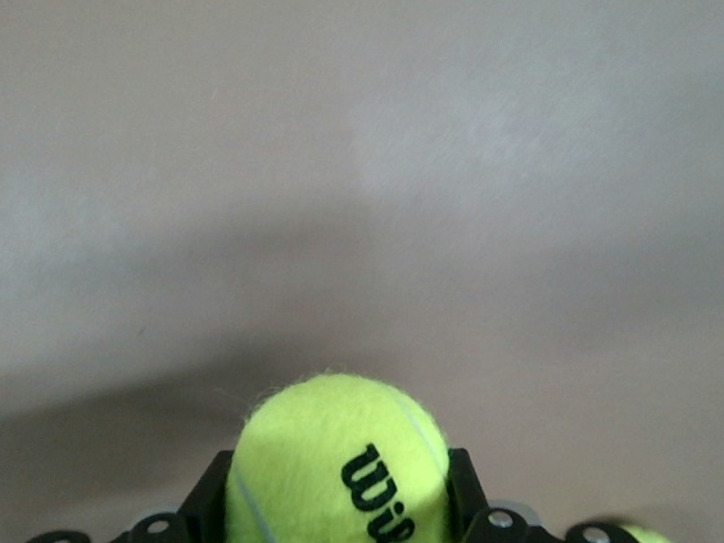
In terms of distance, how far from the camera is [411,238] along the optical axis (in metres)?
0.307

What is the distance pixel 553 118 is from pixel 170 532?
28.4 cm

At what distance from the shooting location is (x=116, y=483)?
0.339 m

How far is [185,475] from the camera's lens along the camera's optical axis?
33.7cm

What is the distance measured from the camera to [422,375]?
12.66 inches

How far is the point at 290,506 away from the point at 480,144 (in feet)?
0.783

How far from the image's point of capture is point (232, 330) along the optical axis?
319 millimetres

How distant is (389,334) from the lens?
318 mm

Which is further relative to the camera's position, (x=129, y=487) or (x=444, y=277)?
(x=129, y=487)

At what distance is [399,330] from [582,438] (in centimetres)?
14.6

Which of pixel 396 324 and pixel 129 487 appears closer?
pixel 396 324

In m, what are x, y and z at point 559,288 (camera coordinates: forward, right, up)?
(0.310, 0.125, -0.011)

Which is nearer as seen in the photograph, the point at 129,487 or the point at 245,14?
the point at 245,14

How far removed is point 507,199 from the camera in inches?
11.90

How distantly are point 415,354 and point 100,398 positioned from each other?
0.210m

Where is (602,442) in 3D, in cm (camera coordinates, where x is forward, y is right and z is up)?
(32.7, 16.3, -11.6)

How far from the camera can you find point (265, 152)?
0.301 m

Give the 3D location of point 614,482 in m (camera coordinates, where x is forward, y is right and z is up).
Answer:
(0.332, 0.174, -0.146)

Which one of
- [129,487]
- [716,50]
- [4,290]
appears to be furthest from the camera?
[129,487]

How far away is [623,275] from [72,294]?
0.349 meters

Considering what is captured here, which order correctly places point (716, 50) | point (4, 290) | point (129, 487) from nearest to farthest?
point (716, 50)
point (4, 290)
point (129, 487)

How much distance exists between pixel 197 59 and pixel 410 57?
12.4 centimetres

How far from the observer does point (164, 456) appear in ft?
1.098
